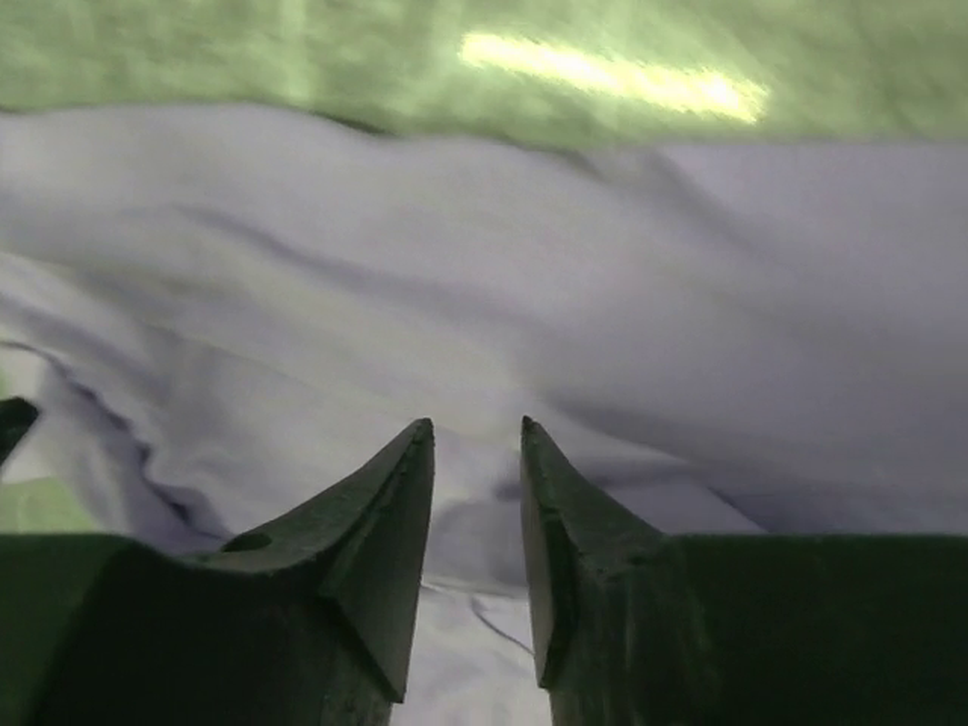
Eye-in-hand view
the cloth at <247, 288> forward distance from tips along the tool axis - 4 inches.
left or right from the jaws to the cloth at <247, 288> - Left.
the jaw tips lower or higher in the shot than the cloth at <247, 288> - Lower.
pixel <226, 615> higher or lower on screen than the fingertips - Lower.
